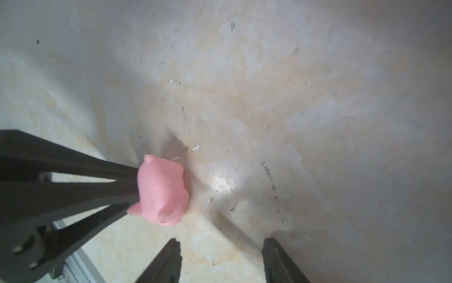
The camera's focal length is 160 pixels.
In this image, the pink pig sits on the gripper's left.
